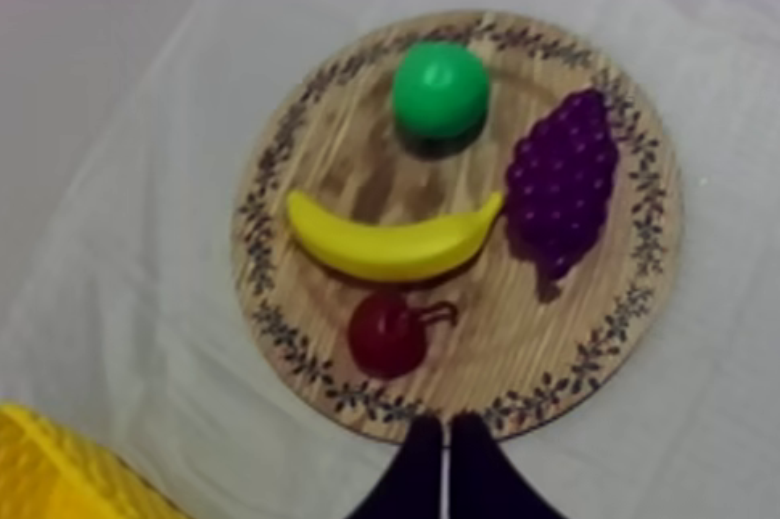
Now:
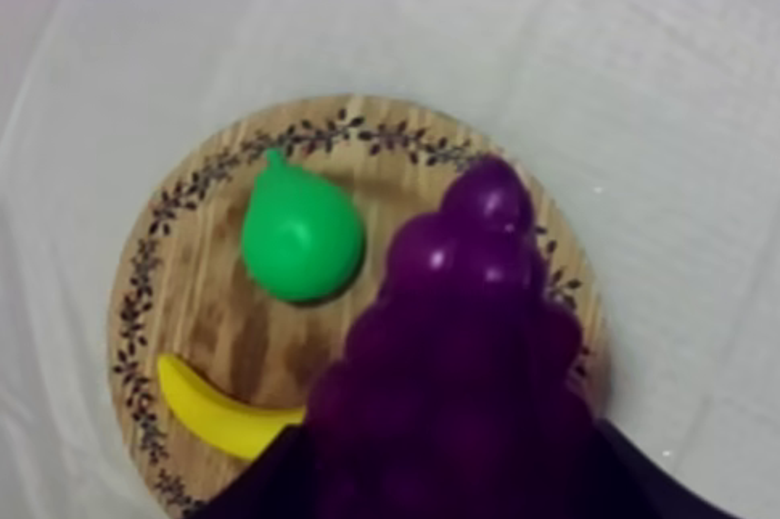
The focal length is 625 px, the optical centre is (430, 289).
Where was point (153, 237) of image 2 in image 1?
[303, 104]
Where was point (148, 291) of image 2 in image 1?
[289, 145]
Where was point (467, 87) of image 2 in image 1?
[574, 15]
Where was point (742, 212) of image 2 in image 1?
out of view
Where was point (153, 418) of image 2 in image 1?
[267, 252]
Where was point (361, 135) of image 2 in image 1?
[491, 37]
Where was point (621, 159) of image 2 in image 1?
[691, 67]
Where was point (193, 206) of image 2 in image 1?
[343, 82]
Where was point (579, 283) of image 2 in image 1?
[658, 142]
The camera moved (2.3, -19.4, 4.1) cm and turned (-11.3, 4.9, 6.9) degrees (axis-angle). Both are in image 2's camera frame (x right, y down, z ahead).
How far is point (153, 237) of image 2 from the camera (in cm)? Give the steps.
Match in image 1: (303, 104)
Lens distortion: too large to triangulate
Depth by eye ≈ 40.3 cm
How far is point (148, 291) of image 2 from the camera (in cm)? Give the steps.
Match in image 1: (289, 145)
Lens distortion: too large to triangulate
Depth by eye ≈ 40.4 cm
